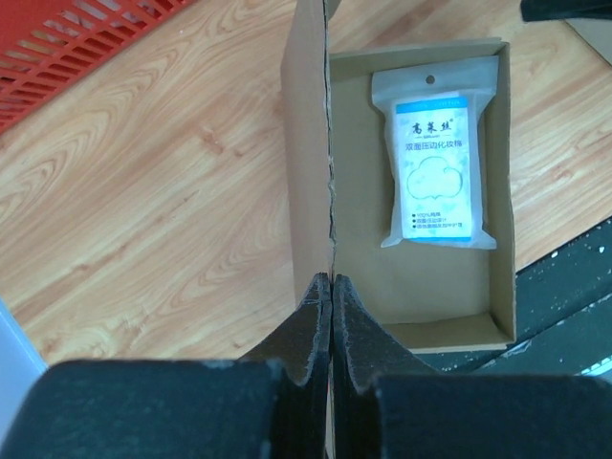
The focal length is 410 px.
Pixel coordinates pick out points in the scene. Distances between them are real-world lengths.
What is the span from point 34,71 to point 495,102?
420mm

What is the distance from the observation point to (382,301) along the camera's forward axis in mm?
422

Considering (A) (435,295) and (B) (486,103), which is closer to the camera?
(B) (486,103)

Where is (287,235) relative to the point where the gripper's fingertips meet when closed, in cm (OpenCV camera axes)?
(-2.9, -1.2, 28.9)

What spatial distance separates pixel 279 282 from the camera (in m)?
0.45

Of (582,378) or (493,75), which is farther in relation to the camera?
(493,75)

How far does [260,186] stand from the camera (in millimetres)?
439

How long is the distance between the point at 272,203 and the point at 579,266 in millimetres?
314

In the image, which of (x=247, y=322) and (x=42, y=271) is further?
(x=42, y=271)

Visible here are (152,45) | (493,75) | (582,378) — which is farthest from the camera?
(152,45)

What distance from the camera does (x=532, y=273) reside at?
0.39m

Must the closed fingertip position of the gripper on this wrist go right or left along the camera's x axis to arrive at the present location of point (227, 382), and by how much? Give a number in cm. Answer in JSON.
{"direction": "left", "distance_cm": 1.6}

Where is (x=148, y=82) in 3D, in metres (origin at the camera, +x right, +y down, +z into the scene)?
(-0.166, -0.156, 0.451)

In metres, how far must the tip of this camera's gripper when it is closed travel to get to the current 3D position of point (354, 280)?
0.28

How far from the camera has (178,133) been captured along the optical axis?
0.45 metres

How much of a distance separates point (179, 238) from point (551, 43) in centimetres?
42.2

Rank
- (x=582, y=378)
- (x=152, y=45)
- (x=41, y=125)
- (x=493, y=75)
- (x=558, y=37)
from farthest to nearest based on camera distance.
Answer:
(x=41, y=125), (x=152, y=45), (x=558, y=37), (x=493, y=75), (x=582, y=378)

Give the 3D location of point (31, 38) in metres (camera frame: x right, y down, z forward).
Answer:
(-0.225, -0.156, 0.354)

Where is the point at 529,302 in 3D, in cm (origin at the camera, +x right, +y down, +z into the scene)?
(22.3, 7.3, 39.5)

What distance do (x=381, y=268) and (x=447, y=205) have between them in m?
0.10

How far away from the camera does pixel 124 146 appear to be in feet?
1.52

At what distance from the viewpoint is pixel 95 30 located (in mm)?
384

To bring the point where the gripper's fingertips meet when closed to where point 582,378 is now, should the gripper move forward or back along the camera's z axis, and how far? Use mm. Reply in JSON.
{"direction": "back", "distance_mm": 118}

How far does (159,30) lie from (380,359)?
466 millimetres

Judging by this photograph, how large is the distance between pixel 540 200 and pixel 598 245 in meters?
0.07

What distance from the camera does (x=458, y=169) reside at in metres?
0.35

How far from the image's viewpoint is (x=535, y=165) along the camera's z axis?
0.39 m
